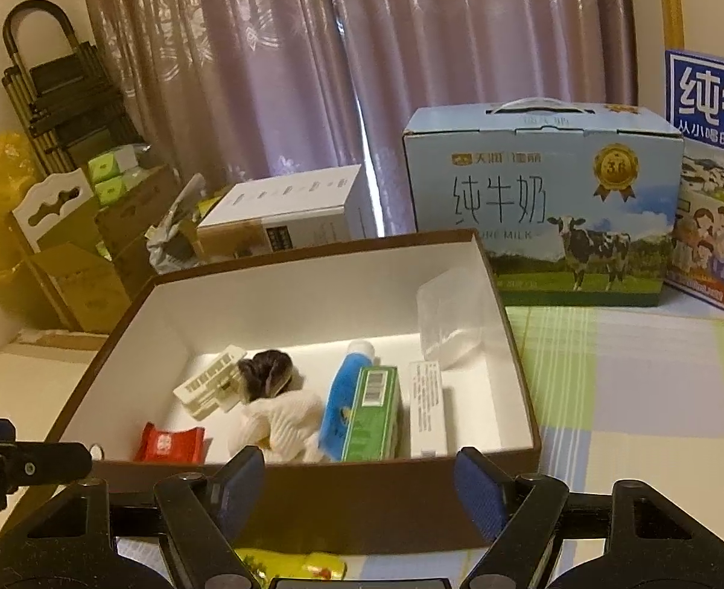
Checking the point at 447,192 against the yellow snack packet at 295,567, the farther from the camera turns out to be the point at 447,192.
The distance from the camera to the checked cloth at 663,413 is 32 cm.
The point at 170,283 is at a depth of 45 cm.
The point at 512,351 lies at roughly 27 cm from the camera.
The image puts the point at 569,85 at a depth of 109 cm.
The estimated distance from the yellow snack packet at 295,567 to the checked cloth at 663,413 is 33 cm.
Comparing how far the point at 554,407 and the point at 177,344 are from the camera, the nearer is the point at 554,407.
